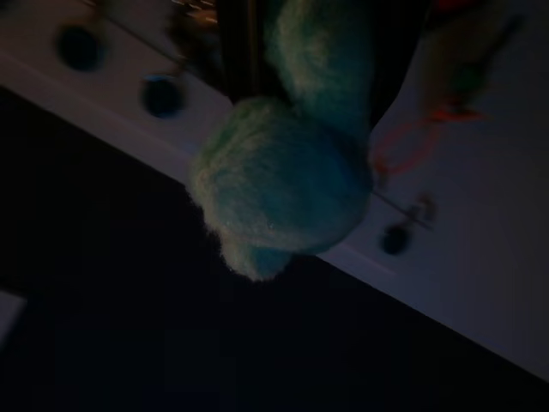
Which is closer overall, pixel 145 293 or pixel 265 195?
pixel 265 195

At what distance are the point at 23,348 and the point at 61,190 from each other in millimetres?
125

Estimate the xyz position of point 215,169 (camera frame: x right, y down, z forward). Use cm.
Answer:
(-1.1, -0.8, 6.5)

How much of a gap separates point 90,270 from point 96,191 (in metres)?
0.058

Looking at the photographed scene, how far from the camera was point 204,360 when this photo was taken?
10.75 inches

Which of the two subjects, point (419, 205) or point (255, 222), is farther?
point (419, 205)

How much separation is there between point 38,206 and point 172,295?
4.15 inches

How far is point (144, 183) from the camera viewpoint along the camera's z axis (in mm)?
217

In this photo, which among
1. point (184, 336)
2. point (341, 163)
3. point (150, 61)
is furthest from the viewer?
point (184, 336)

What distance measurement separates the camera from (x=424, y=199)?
0.792 feet

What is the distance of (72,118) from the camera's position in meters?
0.192

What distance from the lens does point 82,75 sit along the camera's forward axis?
0.182 m

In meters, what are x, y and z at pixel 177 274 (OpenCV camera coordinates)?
(-0.069, 0.045, 0.244)

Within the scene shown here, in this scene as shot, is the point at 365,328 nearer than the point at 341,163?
No

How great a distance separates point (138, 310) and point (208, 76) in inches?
6.73

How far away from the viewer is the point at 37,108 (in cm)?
19.0

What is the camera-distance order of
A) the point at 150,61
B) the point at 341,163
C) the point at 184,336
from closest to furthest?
the point at 341,163
the point at 150,61
the point at 184,336

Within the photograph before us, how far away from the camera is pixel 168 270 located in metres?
0.242

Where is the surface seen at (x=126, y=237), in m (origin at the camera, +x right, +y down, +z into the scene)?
(-0.100, 0.017, 0.228)

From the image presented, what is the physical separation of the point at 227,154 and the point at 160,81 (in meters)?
0.149

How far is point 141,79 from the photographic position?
0.612 feet

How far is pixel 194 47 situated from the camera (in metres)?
0.180

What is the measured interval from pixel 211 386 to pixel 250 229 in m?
0.265
